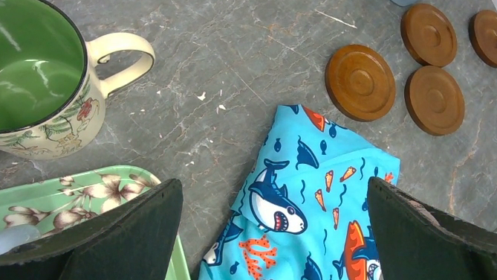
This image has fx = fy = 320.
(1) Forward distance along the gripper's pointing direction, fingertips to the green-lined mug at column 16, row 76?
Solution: 14.8 cm
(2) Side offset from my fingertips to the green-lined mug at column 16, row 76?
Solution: 23.0 cm left
